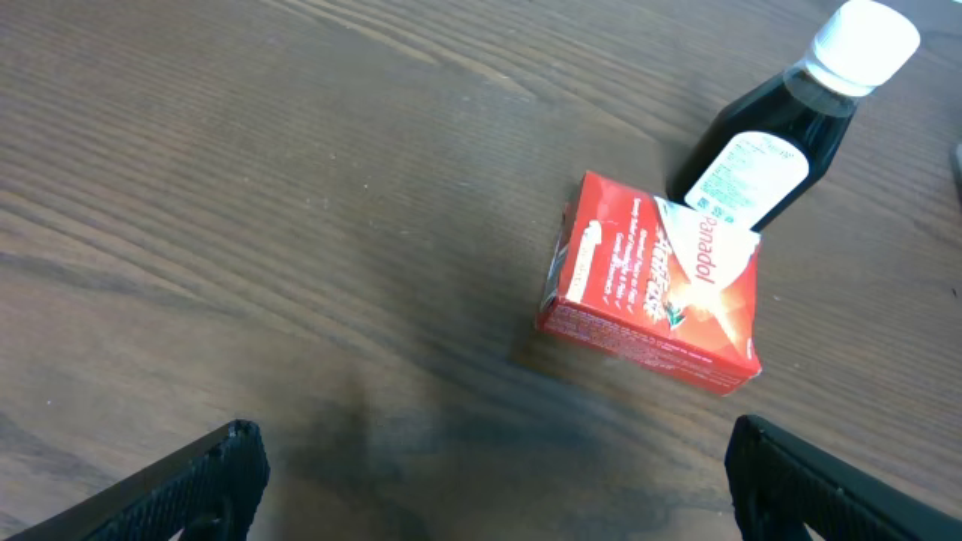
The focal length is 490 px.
- Range to the red Panadol box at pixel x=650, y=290? Answer in centimeters. Format: JSON
- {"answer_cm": 19.5}
- what's the side-to-side gap from the fingers to the red Panadol box
Answer in centimeters. Format: JSON Positive means right.
- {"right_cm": 6.7}
